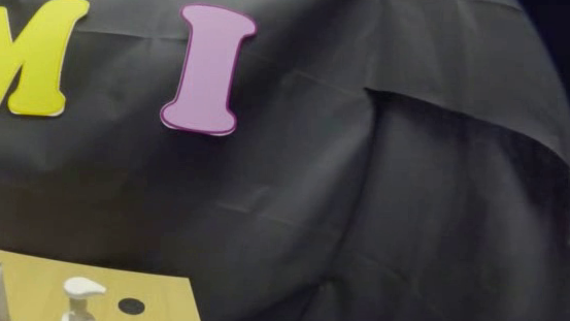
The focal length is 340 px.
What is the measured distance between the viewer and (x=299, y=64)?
86.5 cm

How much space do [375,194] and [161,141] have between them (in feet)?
1.88

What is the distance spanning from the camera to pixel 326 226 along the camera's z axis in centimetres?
96.0

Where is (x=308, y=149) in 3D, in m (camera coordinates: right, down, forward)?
(0.064, -0.037, 0.909)

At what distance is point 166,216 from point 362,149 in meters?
0.57

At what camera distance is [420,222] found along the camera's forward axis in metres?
0.80

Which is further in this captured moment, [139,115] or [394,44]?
[394,44]

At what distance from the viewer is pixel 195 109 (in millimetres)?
737

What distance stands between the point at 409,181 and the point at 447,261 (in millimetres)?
247

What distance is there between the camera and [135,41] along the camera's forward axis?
0.67 m

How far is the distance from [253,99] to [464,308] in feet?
2.35

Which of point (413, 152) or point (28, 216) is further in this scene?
point (413, 152)

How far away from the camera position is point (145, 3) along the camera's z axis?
0.67m

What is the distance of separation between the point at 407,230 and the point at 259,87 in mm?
527

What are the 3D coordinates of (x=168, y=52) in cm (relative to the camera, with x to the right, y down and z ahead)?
(-22.9, -28.5, 69.3)

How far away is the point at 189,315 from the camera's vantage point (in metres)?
0.62

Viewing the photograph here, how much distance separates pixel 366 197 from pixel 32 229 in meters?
0.88

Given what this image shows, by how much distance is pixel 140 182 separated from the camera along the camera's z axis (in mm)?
721

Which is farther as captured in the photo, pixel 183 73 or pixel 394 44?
pixel 394 44

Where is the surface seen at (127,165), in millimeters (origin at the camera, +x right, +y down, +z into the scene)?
(-345, 0, 703)

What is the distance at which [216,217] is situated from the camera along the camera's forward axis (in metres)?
0.81
